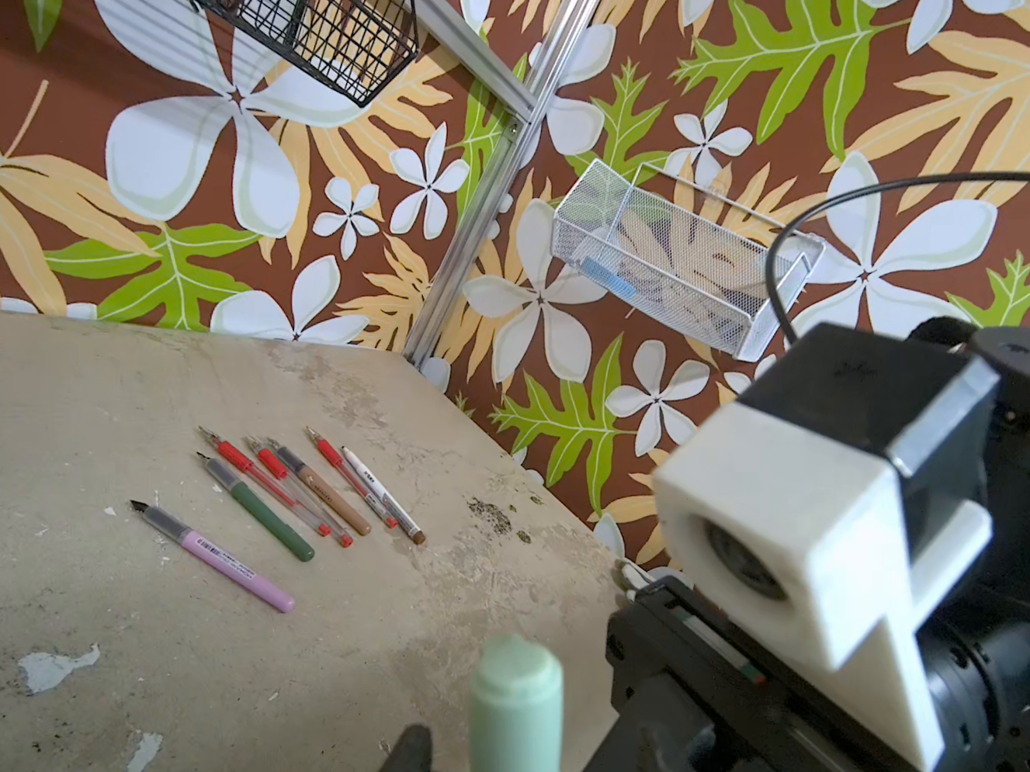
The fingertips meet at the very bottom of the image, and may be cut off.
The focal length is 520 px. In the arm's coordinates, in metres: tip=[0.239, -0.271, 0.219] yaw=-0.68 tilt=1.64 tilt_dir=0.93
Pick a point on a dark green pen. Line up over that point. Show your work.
Dark green pen: at (223, 473)
Where the gripper would land: (533, 755)
Offset right in the picture ≈ -0.167 m
Offset up in the picture ≈ 0.301 m
Picture right, in the arm's axes = (cos(yaw), sin(yaw)) = (cos(-0.68), sin(-0.68)) = (0.778, -0.629)
Picture up, in the arm's axes = (-sin(yaw), cos(yaw)) = (0.629, 0.778)
Move = offset right * picture right + offset up * picture up = -0.167 * (0.778, -0.629) + 0.301 * (0.629, 0.778) = (0.059, 0.339) m
Target = tip + move = (0.239, -0.271) + (0.059, 0.339) = (0.298, 0.068) m
Distance to move = sqrt(0.059^2 + 0.339^2) = 0.344 m
Already lined up (within 0.02 m)? 0.344 >= 0.02, so no
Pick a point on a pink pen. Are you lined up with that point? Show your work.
Pink pen: at (156, 515)
Where the gripper would land: (533, 755)
Offset right in the picture ≈ -0.173 m
Offset up in the picture ≈ 0.234 m
Picture right, in the arm's axes = (cos(yaw), sin(yaw)) = (cos(-0.68), sin(-0.68)) = (0.778, -0.629)
Picture up, in the arm's axes = (-sin(yaw), cos(yaw)) = (0.629, 0.778)
Move = offset right * picture right + offset up * picture up = -0.173 * (0.778, -0.629) + 0.234 * (0.629, 0.778) = (0.013, 0.291) m
Target = tip + move = (0.239, -0.271) + (0.013, 0.291) = (0.252, 0.020) m
Distance to move = sqrt(0.013^2 + 0.291^2) = 0.291 m
Lined up (within 0.02 m)? 0.291 >= 0.02, so no
